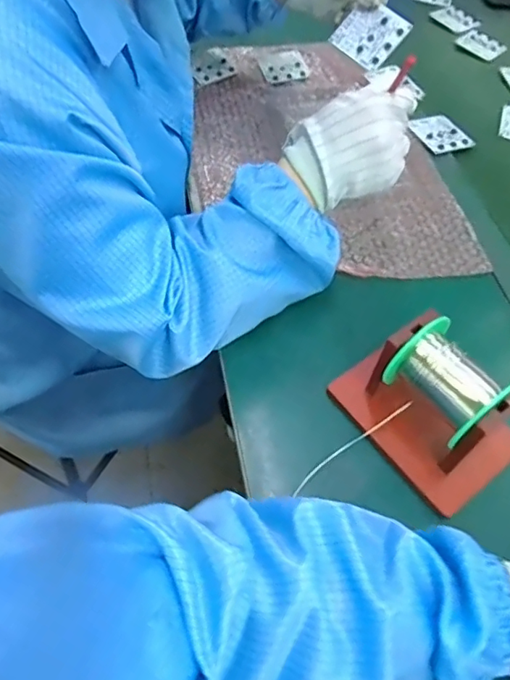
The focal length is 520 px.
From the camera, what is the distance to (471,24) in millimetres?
907

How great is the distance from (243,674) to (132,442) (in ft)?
2.100

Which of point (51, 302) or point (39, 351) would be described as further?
point (39, 351)

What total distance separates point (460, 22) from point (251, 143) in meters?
0.542

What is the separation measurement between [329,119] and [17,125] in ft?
0.861

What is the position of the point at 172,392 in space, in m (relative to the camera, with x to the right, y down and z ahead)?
(-0.120, 0.076, 0.764)

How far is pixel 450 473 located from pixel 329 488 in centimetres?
9.6

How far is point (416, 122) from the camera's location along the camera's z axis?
70.1 cm

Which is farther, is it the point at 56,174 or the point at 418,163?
the point at 418,163

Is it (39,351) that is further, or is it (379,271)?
(39,351)

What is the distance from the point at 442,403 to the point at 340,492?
118mm

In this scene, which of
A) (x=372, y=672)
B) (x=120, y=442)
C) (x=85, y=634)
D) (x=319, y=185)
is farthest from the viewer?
(x=120, y=442)

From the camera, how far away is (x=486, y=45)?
0.871 meters

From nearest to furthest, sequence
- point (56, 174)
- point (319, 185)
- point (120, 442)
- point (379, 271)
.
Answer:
point (56, 174) → point (319, 185) → point (379, 271) → point (120, 442)

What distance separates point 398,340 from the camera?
1.283 ft

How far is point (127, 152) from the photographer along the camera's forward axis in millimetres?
404

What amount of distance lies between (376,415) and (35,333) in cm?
40.7

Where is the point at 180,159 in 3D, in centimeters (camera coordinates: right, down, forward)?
(-7.6, -18.5, 53.1)

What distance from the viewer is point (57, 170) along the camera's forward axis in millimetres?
350

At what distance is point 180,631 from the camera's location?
26.3cm

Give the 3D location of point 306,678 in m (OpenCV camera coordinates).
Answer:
(0.029, 0.189, 0.296)

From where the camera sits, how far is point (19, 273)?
38.5 cm

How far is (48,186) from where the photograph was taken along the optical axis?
35.2 cm
